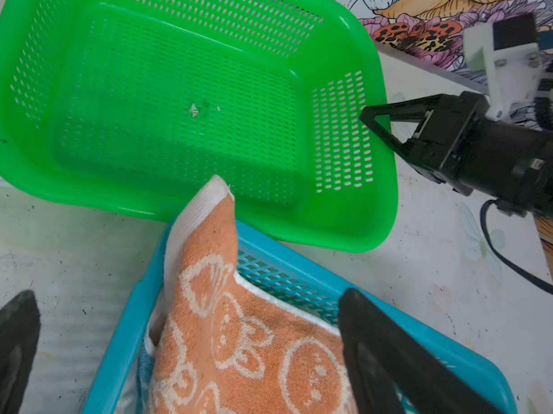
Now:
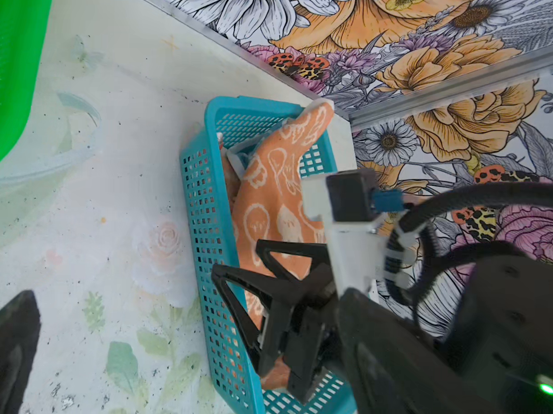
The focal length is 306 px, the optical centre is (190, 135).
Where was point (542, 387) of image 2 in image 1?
moved
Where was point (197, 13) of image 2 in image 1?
out of view
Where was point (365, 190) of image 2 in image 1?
moved
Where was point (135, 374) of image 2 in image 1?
hidden
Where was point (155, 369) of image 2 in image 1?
hidden
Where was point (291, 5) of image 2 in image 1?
out of view
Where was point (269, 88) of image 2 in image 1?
hidden
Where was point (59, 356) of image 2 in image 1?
hidden
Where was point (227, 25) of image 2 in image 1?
hidden
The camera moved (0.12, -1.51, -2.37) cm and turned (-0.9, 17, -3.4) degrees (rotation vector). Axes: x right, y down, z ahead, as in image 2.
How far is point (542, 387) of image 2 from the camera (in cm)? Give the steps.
In image 1: it moved, so can't triangulate
Depth ~ 12.0 cm
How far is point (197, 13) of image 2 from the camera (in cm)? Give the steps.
In image 1: out of view, so can't triangulate
Depth ~ 54.3 cm
